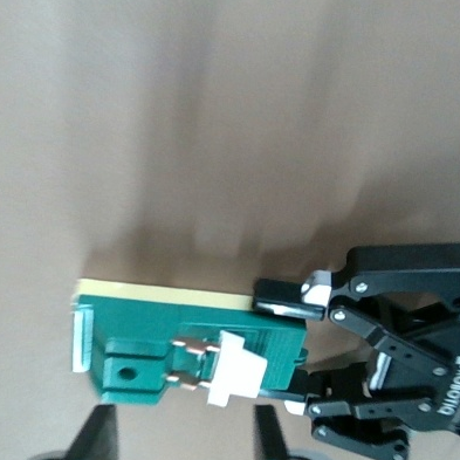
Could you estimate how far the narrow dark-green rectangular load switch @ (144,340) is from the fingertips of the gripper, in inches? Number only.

2

